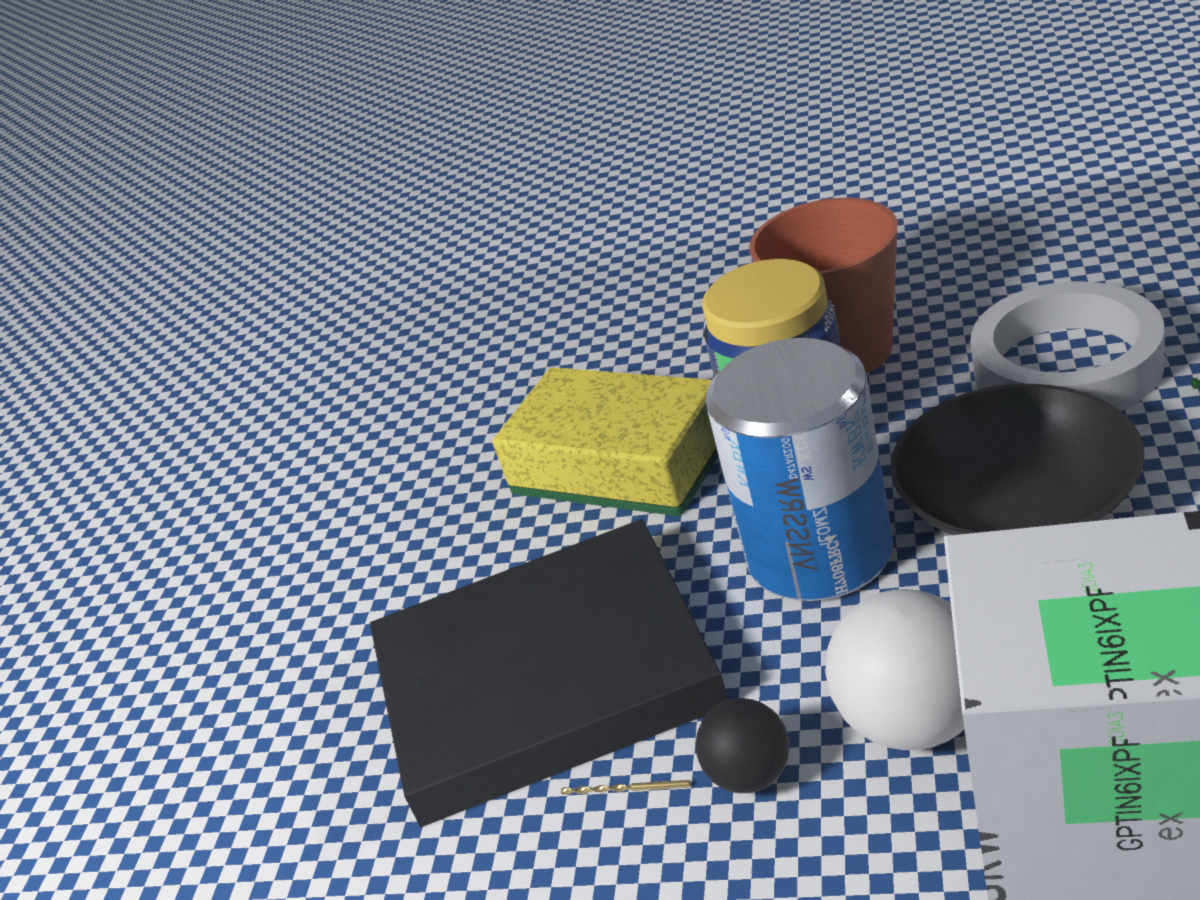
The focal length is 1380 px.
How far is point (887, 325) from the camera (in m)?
0.797
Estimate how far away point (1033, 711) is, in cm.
35.2
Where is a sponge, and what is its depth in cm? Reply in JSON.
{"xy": [610, 440], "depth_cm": 74.9}
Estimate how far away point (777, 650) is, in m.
0.652
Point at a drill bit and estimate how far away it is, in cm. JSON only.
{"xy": [631, 787], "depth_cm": 60.5}
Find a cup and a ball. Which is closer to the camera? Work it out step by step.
Cup: pixel (837, 245), depth ≈ 82.6 cm
Ball: pixel (897, 670), depth ≈ 54.8 cm
Depths: 54.8 < 82.6
Closer: ball
